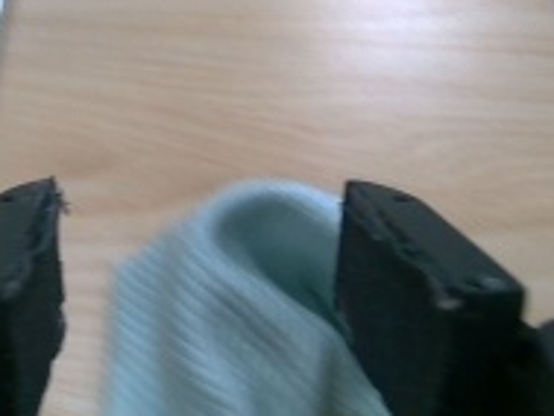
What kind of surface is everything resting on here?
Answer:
It is a light brown surface with a wood grain.
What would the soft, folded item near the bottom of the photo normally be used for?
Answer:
It would normally be used for wiping or drying things.
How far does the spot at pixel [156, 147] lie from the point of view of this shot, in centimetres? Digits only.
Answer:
22
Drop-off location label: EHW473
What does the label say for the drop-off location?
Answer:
EHW473
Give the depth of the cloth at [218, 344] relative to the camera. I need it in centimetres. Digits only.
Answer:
14
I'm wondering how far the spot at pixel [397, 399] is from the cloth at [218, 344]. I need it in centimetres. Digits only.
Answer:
6
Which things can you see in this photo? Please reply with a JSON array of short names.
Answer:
["pale blue-grey cloth", "black gripper fingers", "wood-grain surface"]
